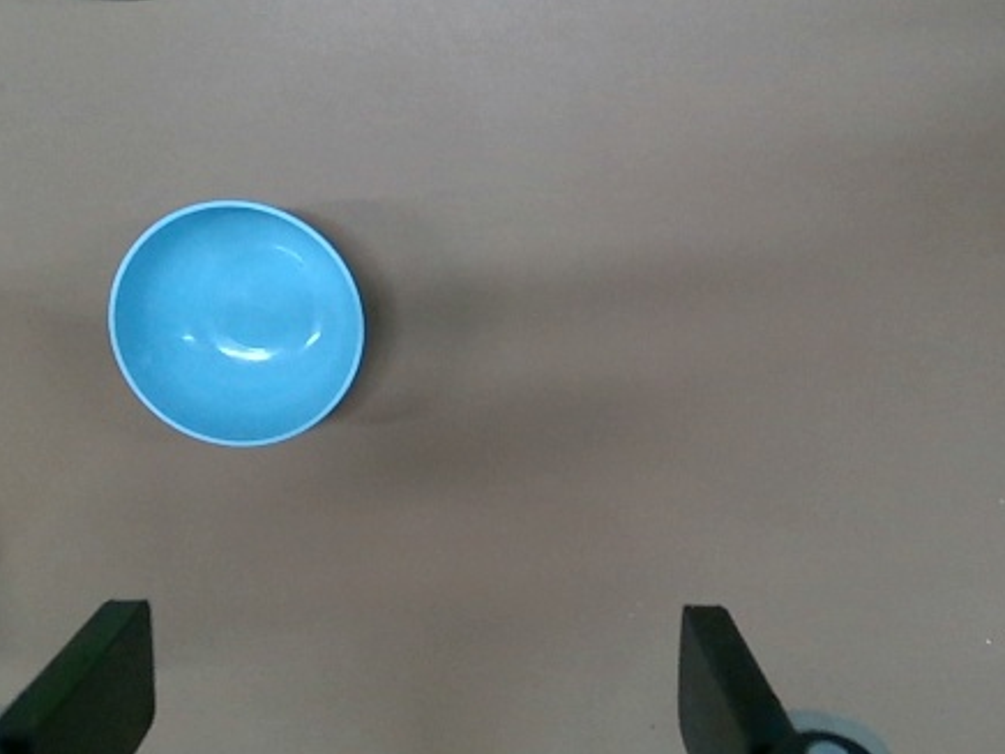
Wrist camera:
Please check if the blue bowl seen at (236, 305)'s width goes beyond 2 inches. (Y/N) Y
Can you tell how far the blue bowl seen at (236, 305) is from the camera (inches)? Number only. 19.9
